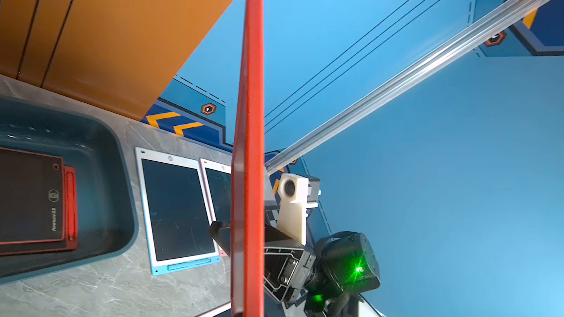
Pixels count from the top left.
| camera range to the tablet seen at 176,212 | 0.572 m. |
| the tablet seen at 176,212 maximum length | 0.280 m. |
